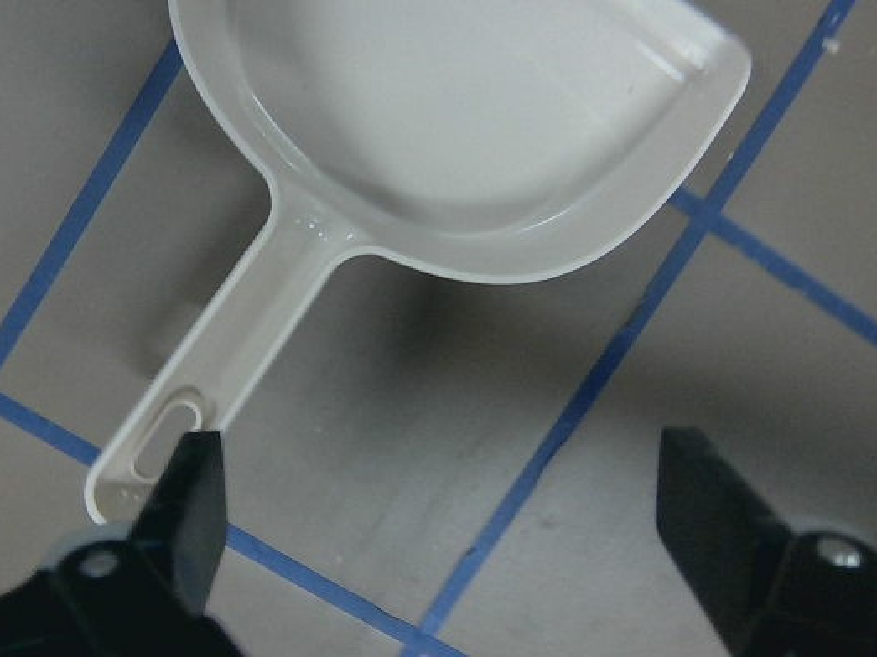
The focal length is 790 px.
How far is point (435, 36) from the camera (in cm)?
33.8
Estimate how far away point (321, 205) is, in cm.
32.1
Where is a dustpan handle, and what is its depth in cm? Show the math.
Location: (210, 376)
Edge pixels: (182, 343), (249, 392)
Span in the image = √((249 - 182)² + (392 - 343)²) = 83 px
Physical span ≈ 3.2 cm
Distance from the camera = focal length · physical span / span in the image = 790 · 3.2 / 83 = 30.5 cm
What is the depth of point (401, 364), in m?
0.355
